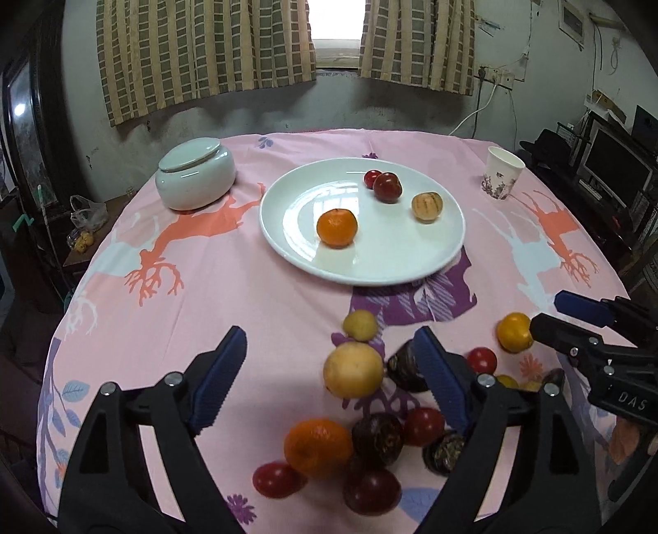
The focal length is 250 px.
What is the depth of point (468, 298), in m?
0.24
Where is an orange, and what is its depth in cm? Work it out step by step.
Location: (336, 227)
Opposite edges: (316, 228), (357, 228)
Span in pixels = 357 - 316 = 41 px
Physical span ≈ 4.5 cm
Depth = focal length * physical span / span in pixels = 250 * 4.5 / 41 = 27.4 cm
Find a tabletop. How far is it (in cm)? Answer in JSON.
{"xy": [246, 312], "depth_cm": 23.0}
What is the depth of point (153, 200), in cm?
36.7
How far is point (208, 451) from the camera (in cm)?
13.9
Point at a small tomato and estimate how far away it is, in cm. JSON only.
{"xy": [371, 178], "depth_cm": 35.7}
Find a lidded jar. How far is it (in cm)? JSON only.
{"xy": [195, 179], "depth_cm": 31.5}
